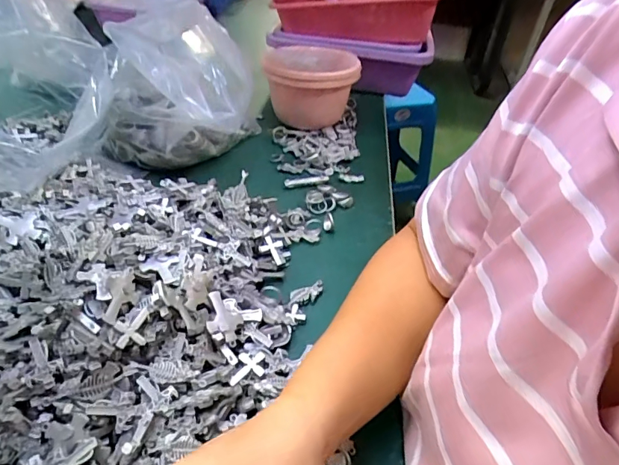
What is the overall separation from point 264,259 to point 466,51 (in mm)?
2537

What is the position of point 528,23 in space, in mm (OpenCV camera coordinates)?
(1023, -976, 2125)

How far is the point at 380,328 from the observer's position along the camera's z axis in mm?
297

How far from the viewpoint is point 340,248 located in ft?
1.648

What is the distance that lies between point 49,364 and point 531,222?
308 mm

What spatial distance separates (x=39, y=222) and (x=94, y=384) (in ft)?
0.557

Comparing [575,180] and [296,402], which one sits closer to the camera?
[575,180]

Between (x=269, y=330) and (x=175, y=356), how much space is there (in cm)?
8.3

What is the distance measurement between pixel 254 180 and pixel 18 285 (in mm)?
296

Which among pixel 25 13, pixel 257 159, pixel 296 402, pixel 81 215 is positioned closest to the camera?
pixel 296 402

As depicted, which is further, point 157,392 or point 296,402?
point 157,392

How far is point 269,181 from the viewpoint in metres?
0.584

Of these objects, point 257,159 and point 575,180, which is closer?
point 575,180

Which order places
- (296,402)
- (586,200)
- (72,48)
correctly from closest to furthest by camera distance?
1. (586,200)
2. (296,402)
3. (72,48)

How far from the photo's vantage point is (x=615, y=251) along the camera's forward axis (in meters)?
0.167

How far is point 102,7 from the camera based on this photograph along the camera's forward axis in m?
0.873

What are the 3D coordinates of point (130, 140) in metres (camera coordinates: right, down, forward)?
(-0.221, -0.114, 0.561)

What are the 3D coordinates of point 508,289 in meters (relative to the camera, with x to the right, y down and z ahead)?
(0.096, 0.027, 0.219)

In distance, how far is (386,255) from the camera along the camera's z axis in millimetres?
350

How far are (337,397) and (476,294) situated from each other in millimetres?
96

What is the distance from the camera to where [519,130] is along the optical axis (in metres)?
0.235

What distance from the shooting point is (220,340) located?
35.7cm

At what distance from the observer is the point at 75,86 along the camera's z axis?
21.74 inches
